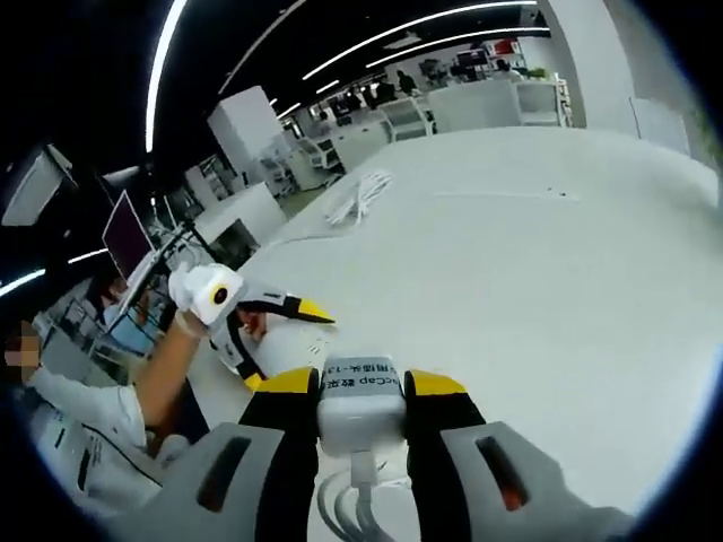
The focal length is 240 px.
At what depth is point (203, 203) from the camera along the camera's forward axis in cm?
447.7

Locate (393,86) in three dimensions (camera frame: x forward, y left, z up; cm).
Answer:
(369.1, -62.3, 359.3)

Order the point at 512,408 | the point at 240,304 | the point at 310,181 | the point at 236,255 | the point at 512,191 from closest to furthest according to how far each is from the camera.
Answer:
the point at 512,408 → the point at 240,304 → the point at 512,191 → the point at 236,255 → the point at 310,181

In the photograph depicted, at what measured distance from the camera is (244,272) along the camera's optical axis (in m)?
0.578

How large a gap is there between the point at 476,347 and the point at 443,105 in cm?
121.1

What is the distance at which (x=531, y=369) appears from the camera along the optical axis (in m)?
0.162

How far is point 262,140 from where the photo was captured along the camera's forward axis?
377.1cm

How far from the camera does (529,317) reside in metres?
0.199

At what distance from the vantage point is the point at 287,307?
0.958ft

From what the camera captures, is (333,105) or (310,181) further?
(333,105)

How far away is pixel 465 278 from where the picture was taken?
10.89 inches

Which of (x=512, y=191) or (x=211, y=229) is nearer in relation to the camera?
(x=512, y=191)

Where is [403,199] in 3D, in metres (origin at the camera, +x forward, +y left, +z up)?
(0.506, -0.092, 0.152)

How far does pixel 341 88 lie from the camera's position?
4035 millimetres

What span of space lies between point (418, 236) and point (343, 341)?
207 mm

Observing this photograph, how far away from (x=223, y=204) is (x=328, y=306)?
255.1 centimetres

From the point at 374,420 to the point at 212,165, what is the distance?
5.996 meters
